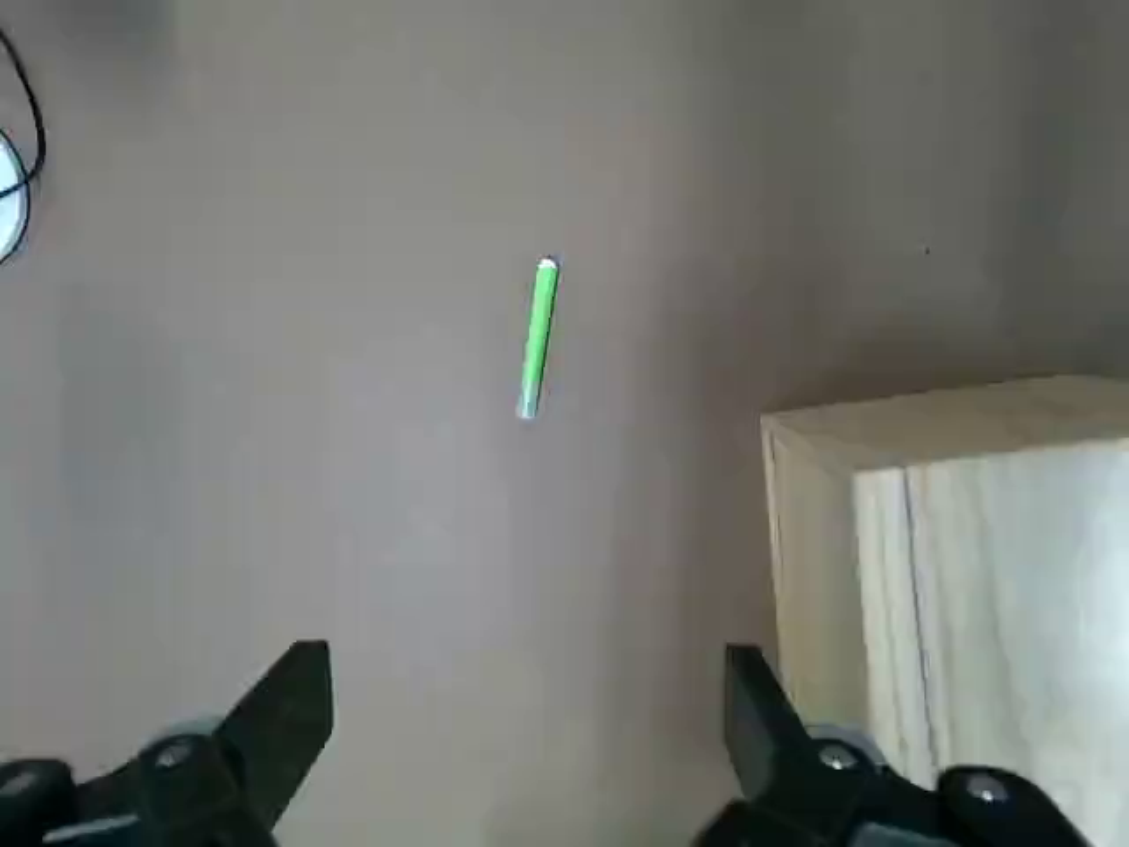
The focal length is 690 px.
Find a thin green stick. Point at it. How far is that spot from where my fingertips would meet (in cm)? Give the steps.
Where the fingertips would meet: pixel (531, 655), depth: about 15.6 cm
Thin green stick: pixel (537, 341), depth: about 57.5 cm
Forward = object depth - fingertip depth = 57.5 - 15.6 = 41.9 cm
Right of the fingertips: about -1.7 cm
Down from the fingertips: about -12.8 cm
Distance = sqrt(forward^2 + right^2 + down^2) = sqrt(41.9^2 + (-1.7)^2 + (-12.8)^2) = 43.8 cm
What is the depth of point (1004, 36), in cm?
52.4
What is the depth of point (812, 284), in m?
0.561
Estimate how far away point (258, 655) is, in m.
0.633
